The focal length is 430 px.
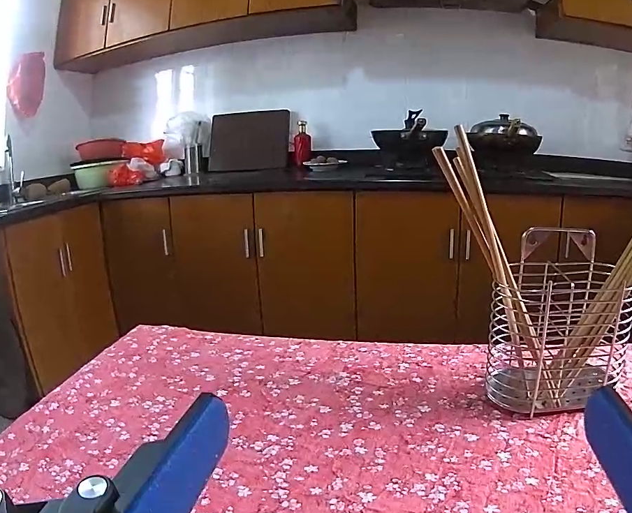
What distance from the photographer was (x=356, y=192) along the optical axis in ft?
4.93

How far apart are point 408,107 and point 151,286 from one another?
142.0 centimetres

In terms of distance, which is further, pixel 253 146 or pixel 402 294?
pixel 253 146

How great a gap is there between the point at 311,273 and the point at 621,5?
1.74 metres

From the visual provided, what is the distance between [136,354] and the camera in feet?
1.69

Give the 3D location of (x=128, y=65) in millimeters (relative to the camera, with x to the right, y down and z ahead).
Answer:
(-1157, -1104, 2203)

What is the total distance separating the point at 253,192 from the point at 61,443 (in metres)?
1.31

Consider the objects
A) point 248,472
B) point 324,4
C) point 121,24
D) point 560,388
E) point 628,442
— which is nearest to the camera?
point 628,442

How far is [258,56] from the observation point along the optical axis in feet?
6.67

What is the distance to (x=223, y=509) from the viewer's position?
0.898 feet

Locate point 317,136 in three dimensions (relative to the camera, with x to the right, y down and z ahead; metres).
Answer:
(-0.007, -0.583, 2.052)

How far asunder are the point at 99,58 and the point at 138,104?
383mm

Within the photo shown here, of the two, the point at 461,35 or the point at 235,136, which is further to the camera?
the point at 235,136

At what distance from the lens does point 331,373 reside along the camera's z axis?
0.47m

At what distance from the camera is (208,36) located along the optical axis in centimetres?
189.0

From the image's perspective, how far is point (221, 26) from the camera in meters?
1.75

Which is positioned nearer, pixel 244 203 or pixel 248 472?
pixel 248 472

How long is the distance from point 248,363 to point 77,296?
145.3 centimetres

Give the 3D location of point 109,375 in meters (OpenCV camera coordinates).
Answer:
(-0.255, 0.136, 0.463)

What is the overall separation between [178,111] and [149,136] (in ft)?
0.74

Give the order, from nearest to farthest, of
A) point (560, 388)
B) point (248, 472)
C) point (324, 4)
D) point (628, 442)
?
1. point (628, 442)
2. point (248, 472)
3. point (560, 388)
4. point (324, 4)

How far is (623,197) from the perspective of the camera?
128.1cm

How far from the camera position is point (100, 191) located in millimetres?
1811
